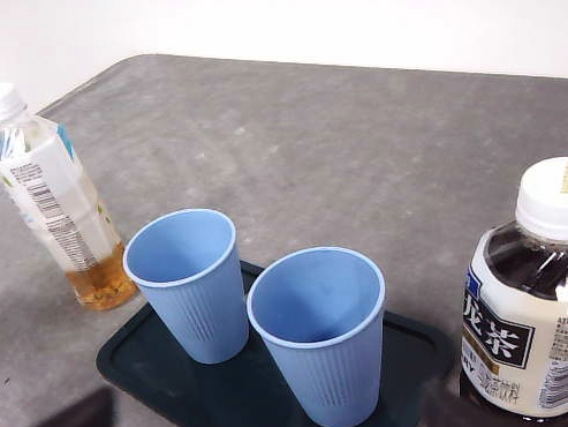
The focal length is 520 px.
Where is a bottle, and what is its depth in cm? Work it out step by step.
Position in the image: (30, 155)
Opposite edges: (22, 216), (86, 174)
Size in pixels = sqrt((86 - 22)^2 + (216 - 174)^2) = 77 px
Real size: about 6.1 cm
Distance from the camera = focal length * real size / size in pixels = 520 * 6.1 / 77 = 41.2 cm
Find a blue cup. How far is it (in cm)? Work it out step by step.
Position in the image: (181, 259)
Opposite edges: (175, 213), (194, 359)
Size in pixels = sqrt((194 - 175)^2 + (359 - 213)^2) = 147 px
Real size: about 11.7 cm
Distance from the camera = focal length * real size / size in pixels = 520 * 11.7 / 147 = 41.4 cm
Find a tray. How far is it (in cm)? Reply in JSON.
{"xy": [237, 404], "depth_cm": 38.9}
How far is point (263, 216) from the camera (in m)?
0.556
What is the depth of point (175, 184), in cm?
64.1
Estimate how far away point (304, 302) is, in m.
0.359
